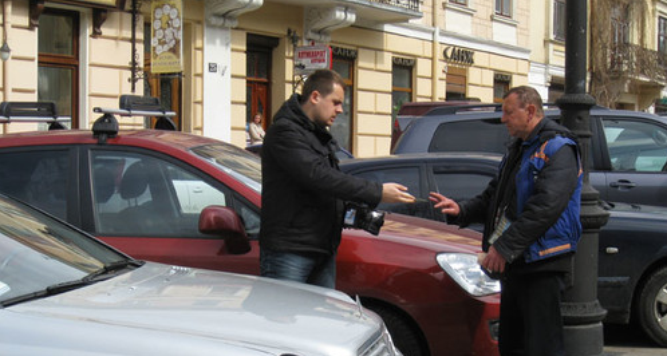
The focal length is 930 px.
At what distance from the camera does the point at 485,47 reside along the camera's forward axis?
2520 centimetres

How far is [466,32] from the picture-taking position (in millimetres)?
24471

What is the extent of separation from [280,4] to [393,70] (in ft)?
14.7

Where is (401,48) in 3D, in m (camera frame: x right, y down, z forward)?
(1.62, -3.10, 22.35)

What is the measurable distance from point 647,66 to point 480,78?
8.79 m

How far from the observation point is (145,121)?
52.9 feet

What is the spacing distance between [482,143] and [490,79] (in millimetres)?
16961

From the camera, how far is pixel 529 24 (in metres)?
27.1

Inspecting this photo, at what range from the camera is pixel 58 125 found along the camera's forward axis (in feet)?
21.5

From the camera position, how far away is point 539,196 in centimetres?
460

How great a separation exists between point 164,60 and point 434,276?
1155 cm

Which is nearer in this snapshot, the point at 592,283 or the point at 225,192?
the point at 225,192

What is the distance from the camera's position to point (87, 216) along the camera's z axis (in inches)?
204

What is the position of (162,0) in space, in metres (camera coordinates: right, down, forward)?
(-2.90, -3.01, 15.77)

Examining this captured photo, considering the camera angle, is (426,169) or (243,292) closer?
(243,292)

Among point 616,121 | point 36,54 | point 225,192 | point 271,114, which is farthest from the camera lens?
point 271,114

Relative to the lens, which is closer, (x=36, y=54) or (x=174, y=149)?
(x=174, y=149)

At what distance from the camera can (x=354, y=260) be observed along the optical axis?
5081 mm

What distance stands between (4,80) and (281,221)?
35.5ft

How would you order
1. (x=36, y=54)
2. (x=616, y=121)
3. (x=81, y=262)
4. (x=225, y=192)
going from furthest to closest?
(x=36, y=54) → (x=616, y=121) → (x=225, y=192) → (x=81, y=262)

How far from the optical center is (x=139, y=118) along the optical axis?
15.7 meters

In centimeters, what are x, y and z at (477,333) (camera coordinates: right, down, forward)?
(78, 84, 503)

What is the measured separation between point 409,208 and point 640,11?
28.0 m
